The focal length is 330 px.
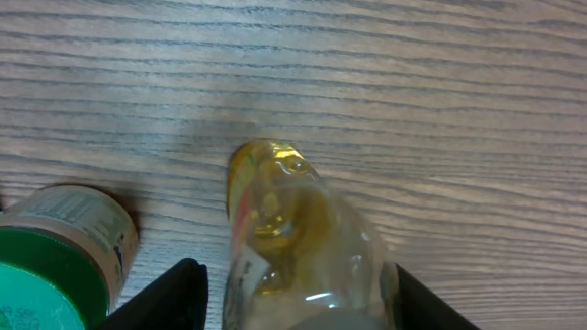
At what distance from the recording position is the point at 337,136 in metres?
0.206

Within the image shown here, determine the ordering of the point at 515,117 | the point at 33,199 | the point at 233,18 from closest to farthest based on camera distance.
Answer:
the point at 33,199 < the point at 233,18 < the point at 515,117

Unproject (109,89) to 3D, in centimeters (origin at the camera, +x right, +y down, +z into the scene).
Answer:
(-9.8, -4.0, 17.1)

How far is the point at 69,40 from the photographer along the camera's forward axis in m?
0.162

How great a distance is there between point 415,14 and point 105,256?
212mm

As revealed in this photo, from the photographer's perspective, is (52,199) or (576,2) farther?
(576,2)

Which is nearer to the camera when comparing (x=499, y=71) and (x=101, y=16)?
(x=101, y=16)

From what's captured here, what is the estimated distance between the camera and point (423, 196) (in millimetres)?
231

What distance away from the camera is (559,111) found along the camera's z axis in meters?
0.242

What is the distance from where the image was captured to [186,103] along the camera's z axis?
182 millimetres

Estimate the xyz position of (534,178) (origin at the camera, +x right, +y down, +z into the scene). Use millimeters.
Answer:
(183, 10, 250)

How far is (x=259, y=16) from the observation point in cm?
18.1

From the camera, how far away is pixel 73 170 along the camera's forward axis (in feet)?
0.578

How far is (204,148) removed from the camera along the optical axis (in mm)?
189

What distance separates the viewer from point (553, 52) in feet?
0.751

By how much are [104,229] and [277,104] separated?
110mm

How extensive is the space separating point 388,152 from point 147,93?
150 mm

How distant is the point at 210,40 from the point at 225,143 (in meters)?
0.057

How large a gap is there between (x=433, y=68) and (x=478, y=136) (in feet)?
0.198

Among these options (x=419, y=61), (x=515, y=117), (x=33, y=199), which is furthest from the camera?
(x=515, y=117)

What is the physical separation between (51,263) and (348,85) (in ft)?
0.555

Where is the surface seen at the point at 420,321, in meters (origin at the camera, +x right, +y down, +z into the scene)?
(0.027, 0.033, 0.069)

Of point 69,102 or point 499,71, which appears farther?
point 499,71
